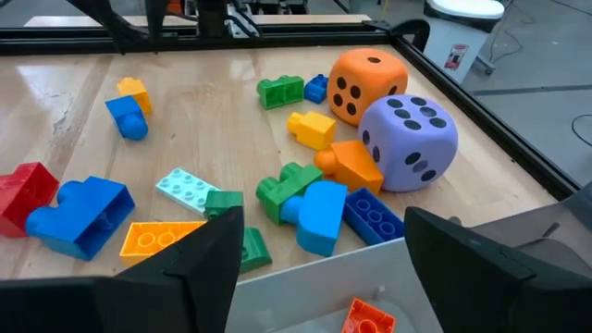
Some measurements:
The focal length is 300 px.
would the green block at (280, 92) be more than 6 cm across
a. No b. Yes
a
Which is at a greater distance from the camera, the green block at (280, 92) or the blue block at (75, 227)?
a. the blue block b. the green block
b
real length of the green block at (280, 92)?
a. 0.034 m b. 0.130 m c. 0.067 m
c
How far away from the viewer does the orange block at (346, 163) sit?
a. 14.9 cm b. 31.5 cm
b
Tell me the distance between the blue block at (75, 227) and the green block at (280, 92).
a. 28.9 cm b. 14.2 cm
a
